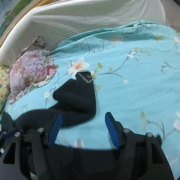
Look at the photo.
### Which is closer: the floral pillow @ (x=33, y=70), point (x=65, y=152)?
point (x=65, y=152)

### What's the range from the camera to the striped headboard @ (x=78, y=19)?
32.9 cm

### Point (x=146, y=113) — depth?
14.4 cm

### Please determine how far apart the striped headboard @ (x=78, y=19) and the floral pillow @ (x=33, y=70) are.
36.9 cm

### depth of point (x=147, y=86)
17.5 cm

### Does point (x=106, y=82) fall at a range of less than 50 cm from the camera?
yes

### Could you estimate how far point (x=43, y=41) is from the camera?
38.1 cm

### Give me the depth of point (x=88, y=51).
38.1 cm

